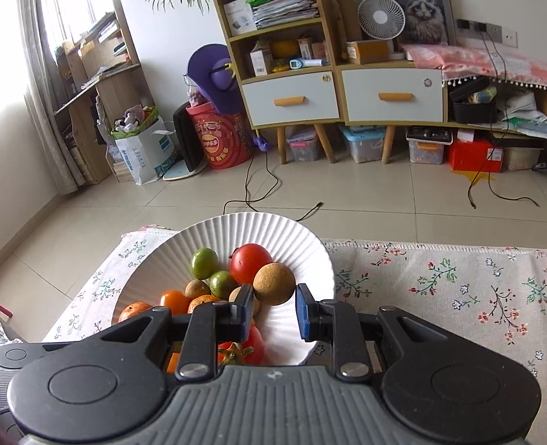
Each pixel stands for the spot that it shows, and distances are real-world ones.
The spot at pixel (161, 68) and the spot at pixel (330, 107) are 103.4 cm apart.
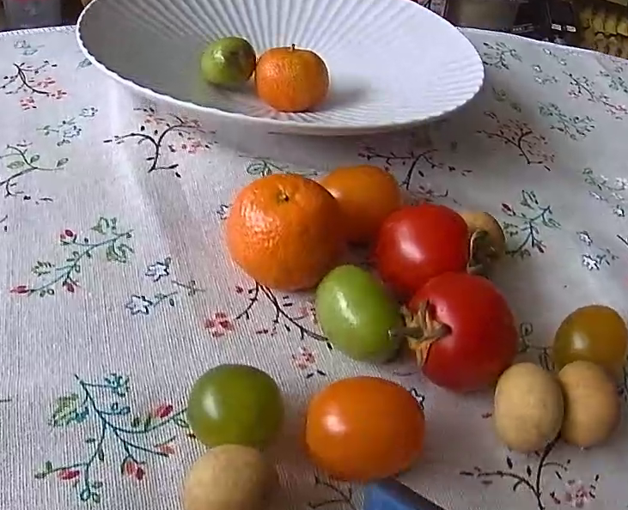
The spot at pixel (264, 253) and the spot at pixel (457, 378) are 7.6 cm apart.
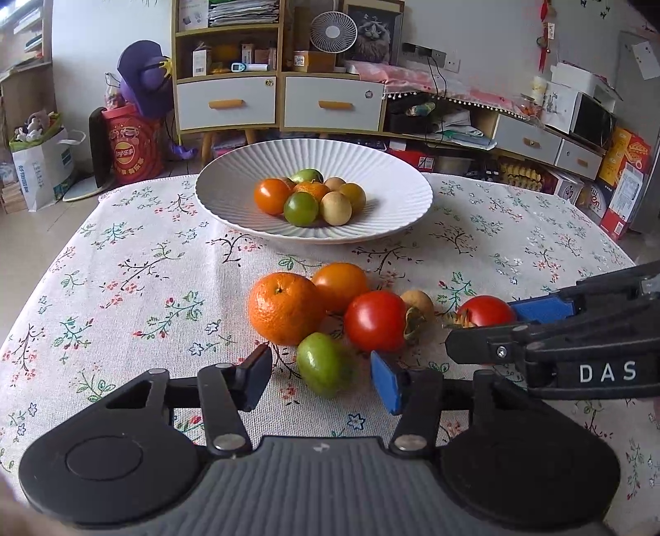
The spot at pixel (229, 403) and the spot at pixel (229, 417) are 0.8 cm apart.
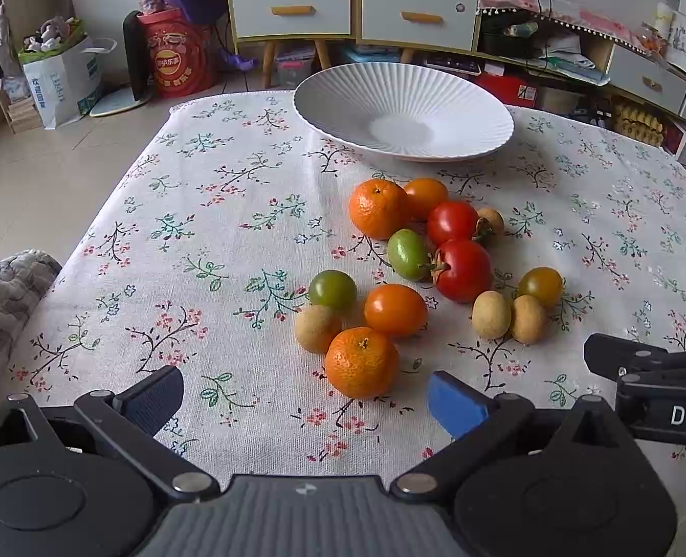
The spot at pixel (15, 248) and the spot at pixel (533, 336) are 107.1 cm apart.
